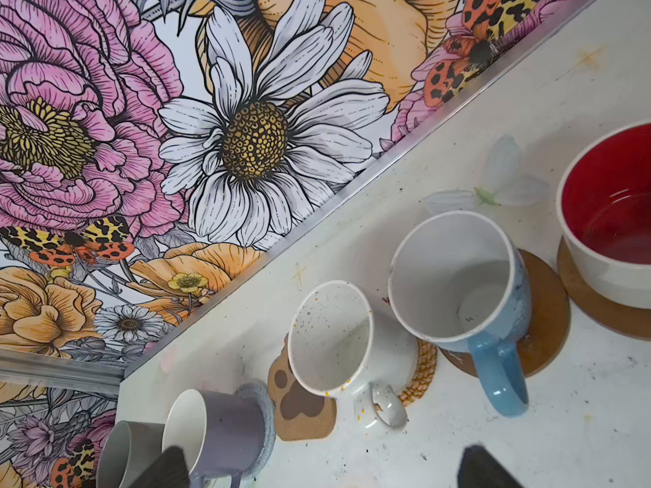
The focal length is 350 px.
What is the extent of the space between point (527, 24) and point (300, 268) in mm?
382

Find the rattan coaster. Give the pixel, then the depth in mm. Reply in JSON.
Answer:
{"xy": [425, 368], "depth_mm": 319}

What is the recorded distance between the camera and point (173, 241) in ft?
1.737

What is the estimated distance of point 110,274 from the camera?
21.73 inches

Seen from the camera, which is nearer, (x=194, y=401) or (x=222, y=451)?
(x=222, y=451)

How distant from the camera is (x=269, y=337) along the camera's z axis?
481 millimetres

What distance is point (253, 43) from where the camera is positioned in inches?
14.17

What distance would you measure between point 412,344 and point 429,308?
0.147 ft

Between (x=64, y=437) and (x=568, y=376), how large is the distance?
0.845m

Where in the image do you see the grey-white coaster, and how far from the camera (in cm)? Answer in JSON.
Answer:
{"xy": [270, 432], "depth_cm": 40.8}

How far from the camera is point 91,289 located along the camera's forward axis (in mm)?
570

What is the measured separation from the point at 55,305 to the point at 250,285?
340 mm

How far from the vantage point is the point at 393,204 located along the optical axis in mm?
425

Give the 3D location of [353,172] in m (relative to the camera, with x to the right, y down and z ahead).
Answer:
(0.039, -0.093, 0.510)

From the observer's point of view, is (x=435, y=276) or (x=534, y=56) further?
(x=534, y=56)

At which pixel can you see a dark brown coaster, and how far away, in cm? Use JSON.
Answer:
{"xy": [546, 303], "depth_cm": 27.2}

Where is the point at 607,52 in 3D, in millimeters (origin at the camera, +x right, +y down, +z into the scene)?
(255, -161, 330)

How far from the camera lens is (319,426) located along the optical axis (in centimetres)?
36.8

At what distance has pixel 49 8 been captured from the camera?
0.309 meters

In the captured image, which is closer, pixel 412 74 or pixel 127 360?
pixel 412 74
